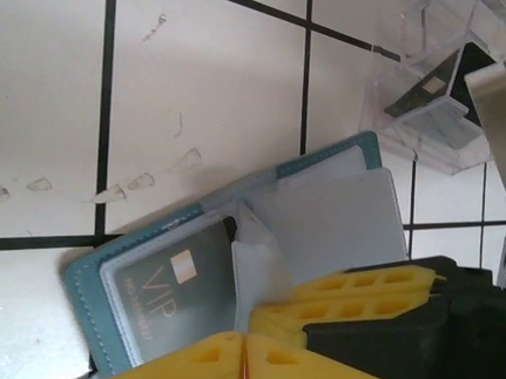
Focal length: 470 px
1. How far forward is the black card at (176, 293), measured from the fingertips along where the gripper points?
3 inches.
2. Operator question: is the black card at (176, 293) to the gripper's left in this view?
Yes.
